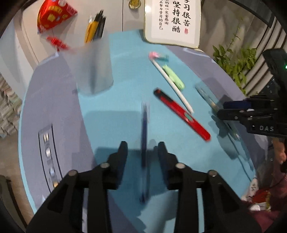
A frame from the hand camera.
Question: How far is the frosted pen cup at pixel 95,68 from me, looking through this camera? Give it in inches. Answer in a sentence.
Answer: The depth of the frosted pen cup at pixel 95,68 is 5.2 inches.

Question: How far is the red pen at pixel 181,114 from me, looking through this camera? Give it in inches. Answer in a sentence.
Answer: The depth of the red pen at pixel 181,114 is 6.3 inches.

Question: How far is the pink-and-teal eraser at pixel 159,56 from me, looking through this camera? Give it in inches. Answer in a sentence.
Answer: The depth of the pink-and-teal eraser at pixel 159,56 is 8.9 inches.

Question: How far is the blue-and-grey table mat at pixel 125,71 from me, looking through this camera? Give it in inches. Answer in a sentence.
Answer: The depth of the blue-and-grey table mat at pixel 125,71 is 8.0 inches.

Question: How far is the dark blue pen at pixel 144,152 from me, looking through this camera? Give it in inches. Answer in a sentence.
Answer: The depth of the dark blue pen at pixel 144,152 is 5.4 inches.

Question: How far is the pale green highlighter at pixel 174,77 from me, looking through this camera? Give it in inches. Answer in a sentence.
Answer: The depth of the pale green highlighter at pixel 174,77 is 7.7 inches.

